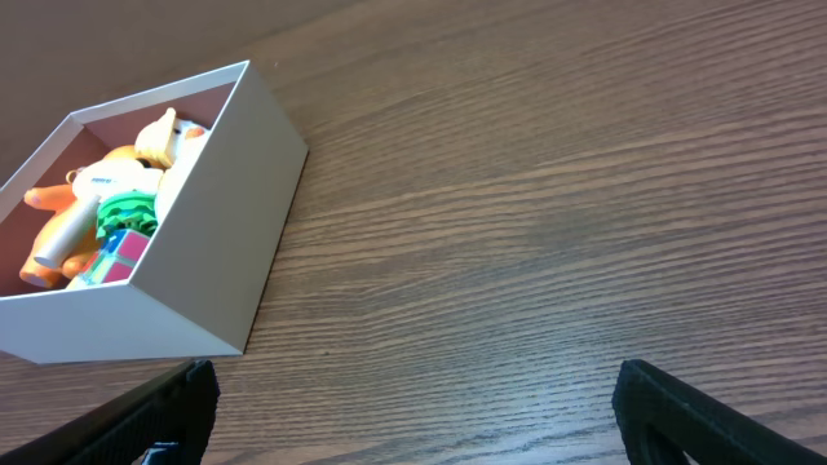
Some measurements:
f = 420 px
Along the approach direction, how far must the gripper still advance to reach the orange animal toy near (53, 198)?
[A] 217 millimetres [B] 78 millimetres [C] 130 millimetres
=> A
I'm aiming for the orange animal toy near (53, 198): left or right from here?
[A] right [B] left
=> B
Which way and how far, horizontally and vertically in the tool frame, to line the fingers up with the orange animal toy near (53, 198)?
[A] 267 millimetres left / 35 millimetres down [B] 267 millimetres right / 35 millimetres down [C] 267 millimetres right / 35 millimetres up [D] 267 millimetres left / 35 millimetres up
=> A
